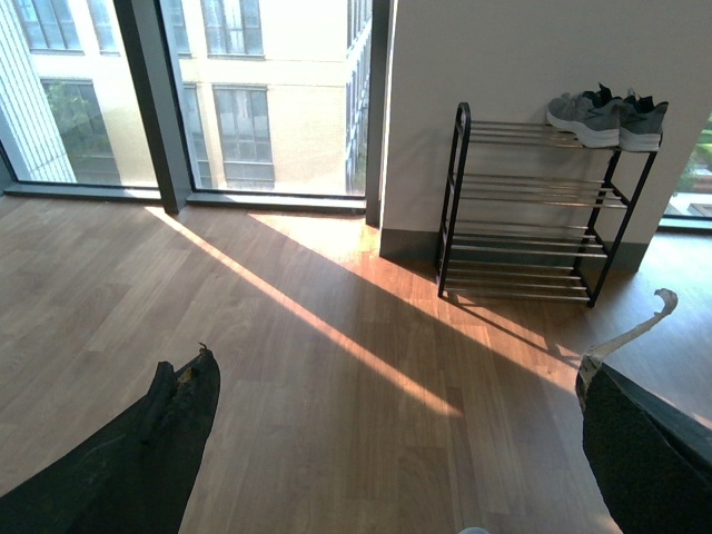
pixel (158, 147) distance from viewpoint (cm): 160
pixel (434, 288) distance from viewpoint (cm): 132
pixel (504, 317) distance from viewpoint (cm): 121
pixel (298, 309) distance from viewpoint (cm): 123
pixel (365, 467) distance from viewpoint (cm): 84
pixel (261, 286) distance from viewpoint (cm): 132
